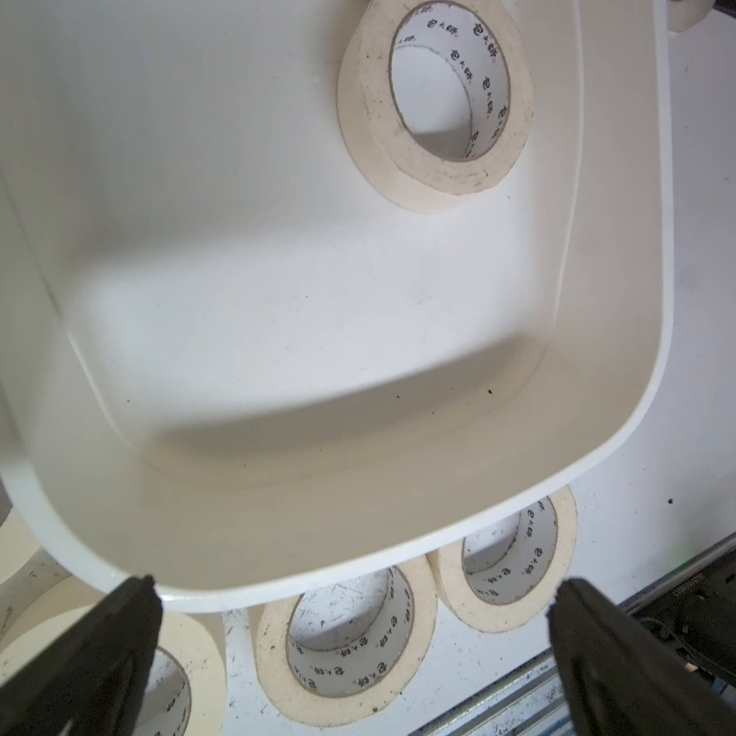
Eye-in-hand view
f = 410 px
[INFO] offset to the cream masking-tape roll located at <332, 683>, gripper frame (cm; positive means right and down and forward): -1.5, 19.0, 8.1
